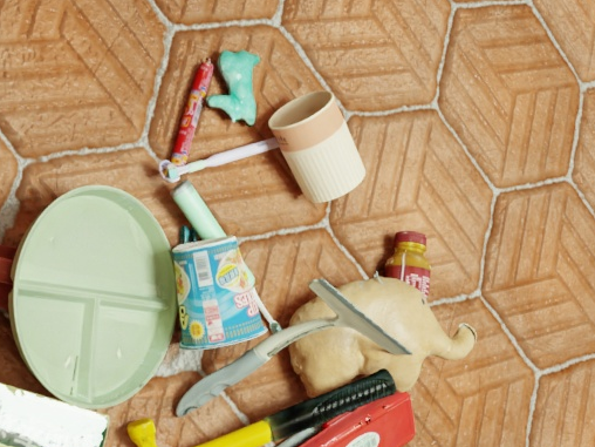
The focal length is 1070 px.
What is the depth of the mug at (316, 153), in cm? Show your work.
Edges: (296, 97), (342, 196)
True size parallel to the image plane ≈ 12.8 cm
Apparent size = √((342 − 296)² + (196 − 97)²) = 109 px
Distance = focal length × true size / apparent size = 1070 × 12.8 / 109 = 125.7 cm
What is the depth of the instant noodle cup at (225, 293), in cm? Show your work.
Edges: (211, 239), (224, 347)
True size parallel to the image plane ≈ 11.7 cm
Apparent size = √((224 − 211)² + (347 − 239)²) = 109 px
Distance = focal length × true size / apparent size = 1070 × 11.7 / 109 = 114.9 cm
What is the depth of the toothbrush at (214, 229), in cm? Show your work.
Edges: (178, 184), (276, 331)
True size parallel to the image plane ≈ 20.2 cm
Apparent size = √((276 − 178)² + (331 − 184)²) = 177 px
Distance = focal length × true size / apparent size = 1070 × 20.2 / 177 = 122.1 cm
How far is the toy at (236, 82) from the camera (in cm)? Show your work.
Edges: (233, 51), (233, 122)
True size parallel to the image plane ≈ 8.2 cm
Apparent size = 122 − 51 = 71 px
Distance = focal length × true size / apparent size = 1070 × 8.2 / 71 = 123.6 cm
